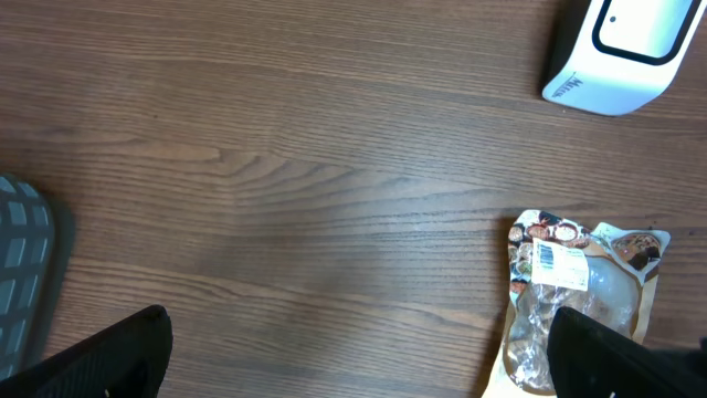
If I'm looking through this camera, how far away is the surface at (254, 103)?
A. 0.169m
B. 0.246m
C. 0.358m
C
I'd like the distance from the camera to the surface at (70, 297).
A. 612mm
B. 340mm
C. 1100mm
B
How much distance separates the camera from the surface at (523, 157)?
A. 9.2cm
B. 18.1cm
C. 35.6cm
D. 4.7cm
C
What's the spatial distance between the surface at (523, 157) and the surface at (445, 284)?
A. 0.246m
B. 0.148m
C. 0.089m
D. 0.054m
B
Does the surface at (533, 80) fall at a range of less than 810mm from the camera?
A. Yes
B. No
A
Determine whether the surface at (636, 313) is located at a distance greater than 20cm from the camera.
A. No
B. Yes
B
